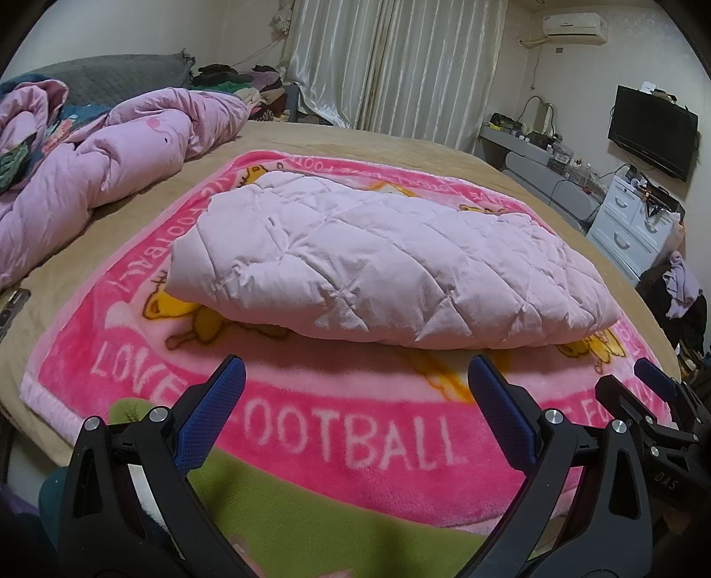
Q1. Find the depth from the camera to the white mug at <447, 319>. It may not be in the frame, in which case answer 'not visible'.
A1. not visible

